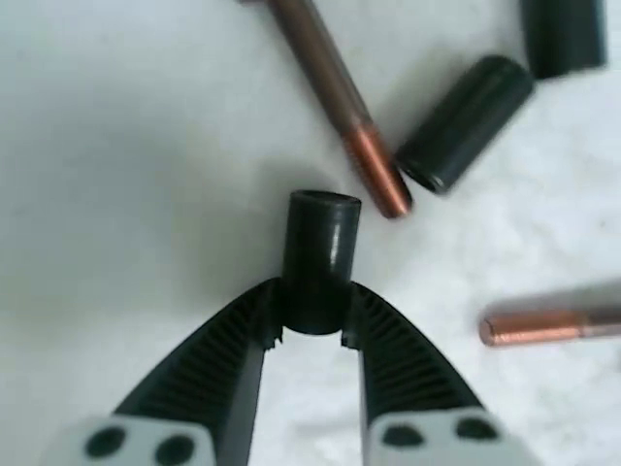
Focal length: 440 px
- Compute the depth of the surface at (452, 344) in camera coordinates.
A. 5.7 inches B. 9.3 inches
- A
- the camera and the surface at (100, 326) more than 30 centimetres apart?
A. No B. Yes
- A
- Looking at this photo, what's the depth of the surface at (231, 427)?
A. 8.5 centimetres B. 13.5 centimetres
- A
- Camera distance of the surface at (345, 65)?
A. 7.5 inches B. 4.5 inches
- B
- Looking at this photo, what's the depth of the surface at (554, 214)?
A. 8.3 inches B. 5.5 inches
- B
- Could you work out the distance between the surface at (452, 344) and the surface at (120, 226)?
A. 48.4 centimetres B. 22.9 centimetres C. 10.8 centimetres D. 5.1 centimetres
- C
